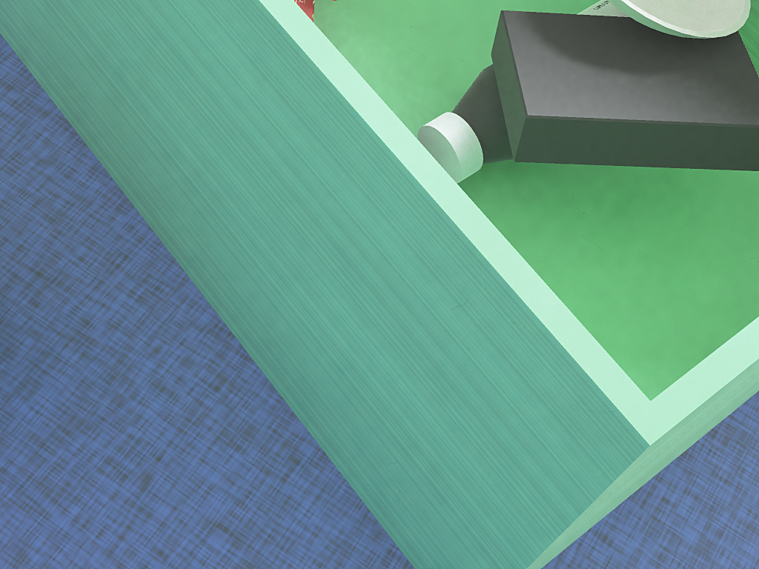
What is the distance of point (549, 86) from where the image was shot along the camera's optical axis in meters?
0.48

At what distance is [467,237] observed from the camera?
0.28m

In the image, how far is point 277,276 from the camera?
416mm

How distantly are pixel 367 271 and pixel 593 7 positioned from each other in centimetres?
26.8

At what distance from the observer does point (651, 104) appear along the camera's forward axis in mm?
479

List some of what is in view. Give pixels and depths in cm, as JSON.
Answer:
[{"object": "box", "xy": [624, 94], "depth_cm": 48.1}]

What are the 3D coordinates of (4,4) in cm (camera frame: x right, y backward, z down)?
(-16.7, -52.6, -12.5)

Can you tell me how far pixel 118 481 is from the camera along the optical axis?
47.0 centimetres

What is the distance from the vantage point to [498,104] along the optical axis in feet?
1.72

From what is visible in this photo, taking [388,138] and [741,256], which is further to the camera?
[741,256]

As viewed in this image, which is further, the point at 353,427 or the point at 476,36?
the point at 476,36

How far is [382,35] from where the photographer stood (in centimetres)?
58.5

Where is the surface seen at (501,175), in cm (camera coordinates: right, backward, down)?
(5.7, -55.6, -5.1)

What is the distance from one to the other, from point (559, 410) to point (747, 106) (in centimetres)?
24.3

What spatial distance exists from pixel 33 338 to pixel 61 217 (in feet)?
0.19

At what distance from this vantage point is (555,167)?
56.2 cm

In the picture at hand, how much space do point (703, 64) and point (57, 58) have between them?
27.4 centimetres

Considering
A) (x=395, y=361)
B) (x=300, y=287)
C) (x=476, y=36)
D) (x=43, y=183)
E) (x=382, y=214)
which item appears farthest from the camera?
(x=476, y=36)
